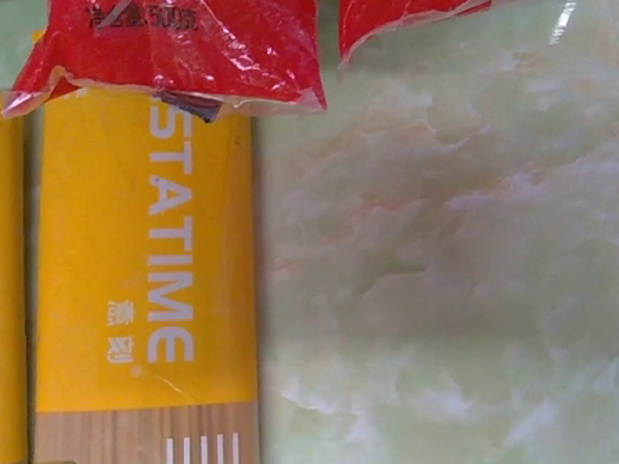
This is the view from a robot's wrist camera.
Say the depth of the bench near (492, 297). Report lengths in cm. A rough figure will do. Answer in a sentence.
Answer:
Looking through the camera, the bench near (492, 297) is about 20 cm away.
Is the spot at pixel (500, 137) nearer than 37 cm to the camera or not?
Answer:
Yep.
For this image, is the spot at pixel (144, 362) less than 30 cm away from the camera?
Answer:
Yep.
